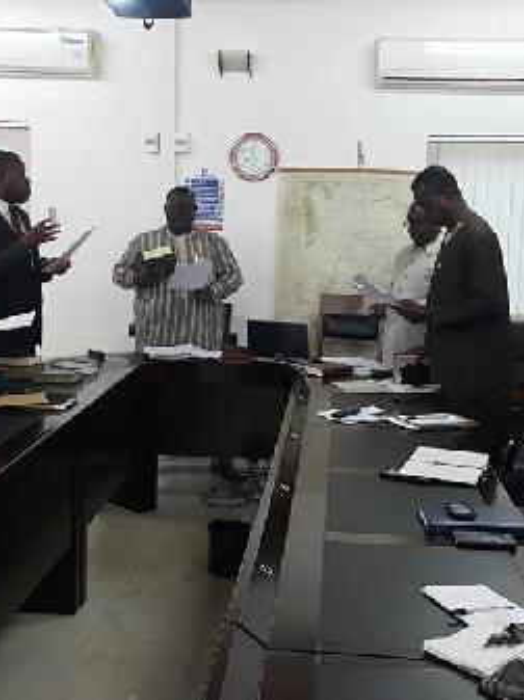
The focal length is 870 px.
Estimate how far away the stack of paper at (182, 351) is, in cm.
426.6
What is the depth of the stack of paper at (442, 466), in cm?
231.4
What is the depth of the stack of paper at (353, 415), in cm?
294.3
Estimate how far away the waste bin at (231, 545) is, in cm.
342.6
